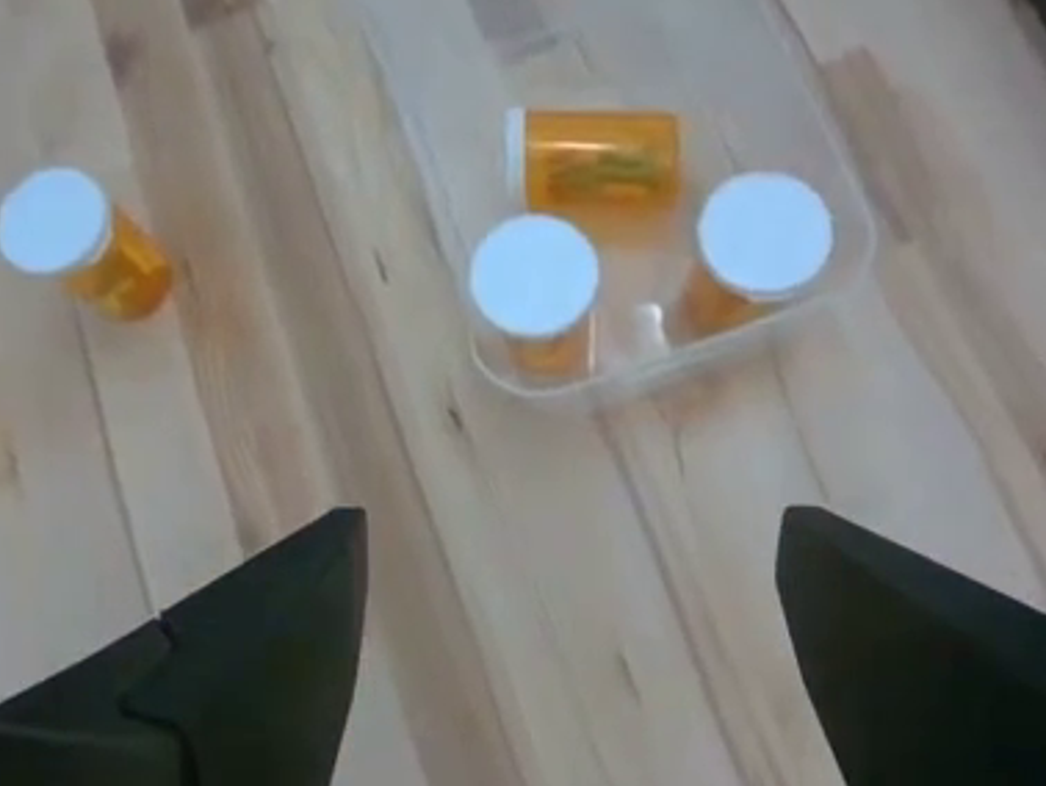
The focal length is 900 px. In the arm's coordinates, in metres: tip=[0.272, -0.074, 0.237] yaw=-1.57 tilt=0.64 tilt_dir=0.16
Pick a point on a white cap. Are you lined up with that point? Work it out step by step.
White cap: pixel (532, 269)
Where the gripper would land, going straight down: (593, 610)
Gap right in the picture ≈ -0.018 m
Gap up in the picture ≈ 0.112 m
Picture right, in the arm's axes = (cos(yaw), sin(yaw)) = (cos(-1.57), sin(-1.57)) = (0.001, -1.000)
Picture up, in the arm's axes = (-sin(yaw), cos(yaw)) = (1.000, 0.001)
Move = gap right · picture right + gap up · picture up = -0.018 · (0.001, -1.000) + 0.112 · (1.000, 0.001) = (0.112, 0.018) m
Target = tip + move = (0.272, -0.074) + (0.112, 0.018) = (0.384, -0.056) m
Distance to move = √(0.112² + 0.018²) = 0.113 m
Lined up (within 0.02 m)? 0.113 ≥ 0.02, so no
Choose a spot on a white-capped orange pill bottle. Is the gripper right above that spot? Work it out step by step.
White-capped orange pill bottle: pixel (767, 217)
Where the gripper would land, going straight down: (593, 610)
Gap right in the picture ≈ 0.063 m
Gap up in the picture ≈ 0.128 m
Picture right, in the arm's axes = (cos(yaw), sin(yaw)) = (cos(-1.57), sin(-1.57)) = (0.001, -1.000)
Picture up, in the arm's axes = (-sin(yaw), cos(yaw)) = (1.000, 0.001)
Move = gap right · picture right + gap up · picture up = 0.063 · (0.001, -1.000) + 0.128 · (1.000, 0.001) = (0.128, -0.063) m
Target = tip + move = (0.272, -0.074) + (0.128, -0.063) = (0.400, -0.137) m
Distance to move = √(0.128² + (-0.063)²) = 0.143 m
Lined up (within 0.02 m)? 0.143 ≥ 0.02, so no
